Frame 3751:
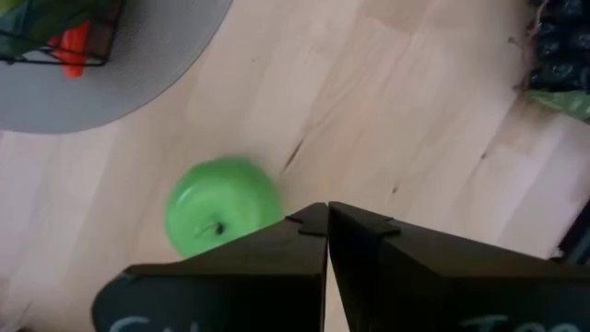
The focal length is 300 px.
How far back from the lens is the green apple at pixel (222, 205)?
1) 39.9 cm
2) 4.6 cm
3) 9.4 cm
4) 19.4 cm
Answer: 4)
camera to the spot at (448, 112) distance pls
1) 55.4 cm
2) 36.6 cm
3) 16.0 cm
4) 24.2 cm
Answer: 4)
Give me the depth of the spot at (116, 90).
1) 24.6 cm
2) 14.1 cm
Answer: 1)
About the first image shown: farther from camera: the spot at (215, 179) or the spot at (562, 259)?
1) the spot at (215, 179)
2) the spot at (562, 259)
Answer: 2)
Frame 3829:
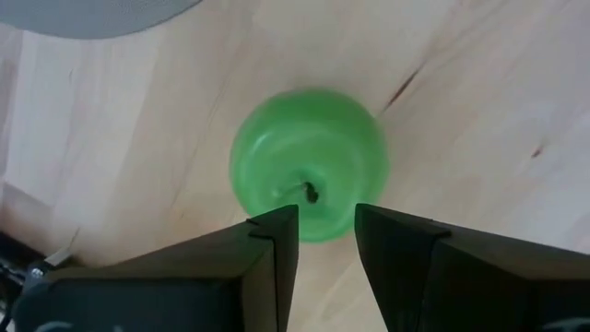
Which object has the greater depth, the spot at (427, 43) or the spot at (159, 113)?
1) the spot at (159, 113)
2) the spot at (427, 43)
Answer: 1)
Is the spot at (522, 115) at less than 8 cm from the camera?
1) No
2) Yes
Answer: 1)
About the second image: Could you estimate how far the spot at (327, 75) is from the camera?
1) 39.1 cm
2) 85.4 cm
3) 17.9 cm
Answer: 3)
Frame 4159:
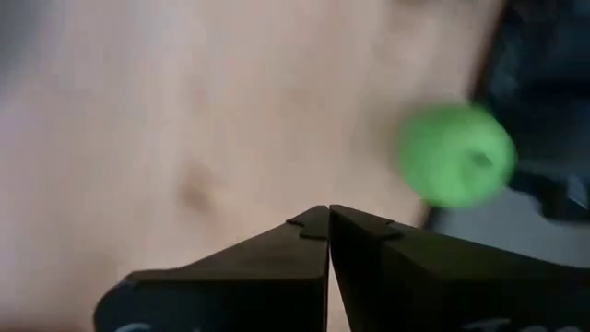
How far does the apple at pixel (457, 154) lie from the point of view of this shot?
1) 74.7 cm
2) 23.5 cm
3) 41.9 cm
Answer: 2)
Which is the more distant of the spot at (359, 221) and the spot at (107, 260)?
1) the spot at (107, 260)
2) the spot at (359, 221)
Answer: 1)
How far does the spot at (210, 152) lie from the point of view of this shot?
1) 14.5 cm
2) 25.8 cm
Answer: 2)
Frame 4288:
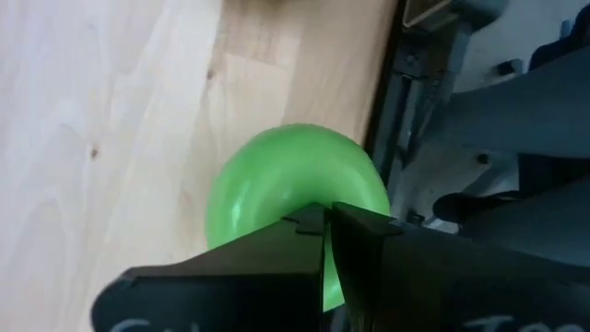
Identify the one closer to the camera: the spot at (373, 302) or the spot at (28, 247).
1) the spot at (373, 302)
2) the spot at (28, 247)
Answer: 1)
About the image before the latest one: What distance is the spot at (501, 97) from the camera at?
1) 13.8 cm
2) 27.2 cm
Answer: 2)
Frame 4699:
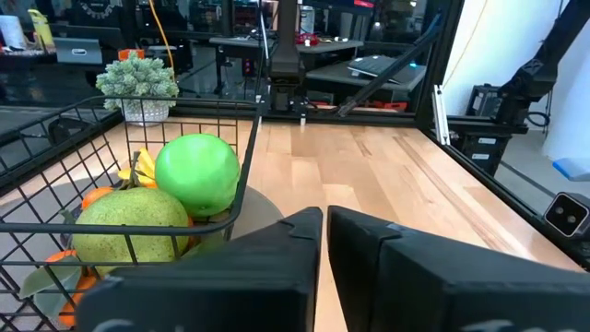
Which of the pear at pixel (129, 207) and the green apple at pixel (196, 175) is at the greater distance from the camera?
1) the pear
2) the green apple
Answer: 2)
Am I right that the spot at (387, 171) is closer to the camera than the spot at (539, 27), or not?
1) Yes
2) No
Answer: 1)
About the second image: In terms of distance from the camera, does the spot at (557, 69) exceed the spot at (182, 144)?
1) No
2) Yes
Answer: 1)
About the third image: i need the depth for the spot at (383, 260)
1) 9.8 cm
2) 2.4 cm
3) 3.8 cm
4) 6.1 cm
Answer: 4)
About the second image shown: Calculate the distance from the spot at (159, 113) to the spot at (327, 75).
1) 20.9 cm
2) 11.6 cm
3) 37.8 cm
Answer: 2)
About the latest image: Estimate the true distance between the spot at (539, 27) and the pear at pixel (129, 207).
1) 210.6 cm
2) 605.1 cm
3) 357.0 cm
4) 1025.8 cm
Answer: 3)
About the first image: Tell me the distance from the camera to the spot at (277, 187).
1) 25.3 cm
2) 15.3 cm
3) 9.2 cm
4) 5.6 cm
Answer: 1)
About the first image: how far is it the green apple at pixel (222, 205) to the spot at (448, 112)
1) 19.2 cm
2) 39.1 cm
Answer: 1)
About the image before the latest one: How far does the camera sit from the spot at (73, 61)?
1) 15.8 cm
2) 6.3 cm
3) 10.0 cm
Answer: 1)
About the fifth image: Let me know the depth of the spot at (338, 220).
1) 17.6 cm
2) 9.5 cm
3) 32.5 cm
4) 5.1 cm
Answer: 2)
